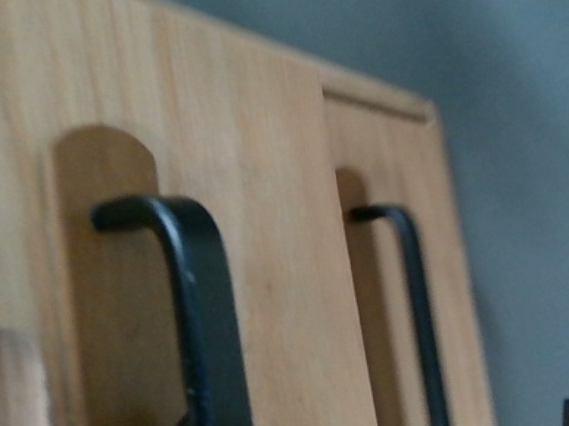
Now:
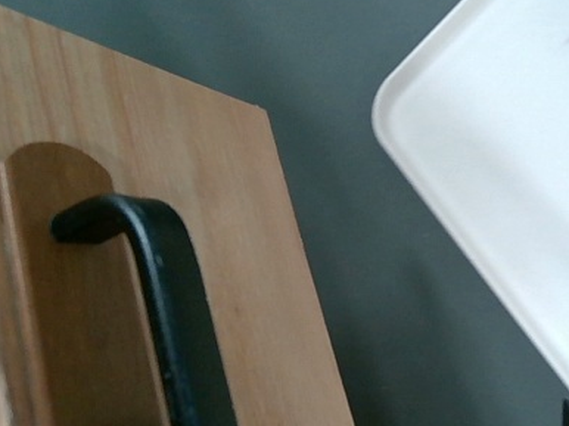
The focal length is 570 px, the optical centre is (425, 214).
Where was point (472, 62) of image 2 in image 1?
out of view
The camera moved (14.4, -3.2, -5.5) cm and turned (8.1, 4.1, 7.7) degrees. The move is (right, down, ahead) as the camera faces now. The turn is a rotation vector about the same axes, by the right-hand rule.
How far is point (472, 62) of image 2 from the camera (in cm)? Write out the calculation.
Match in image 1: out of view, so can't triangulate
Depth ≈ 37.7 cm
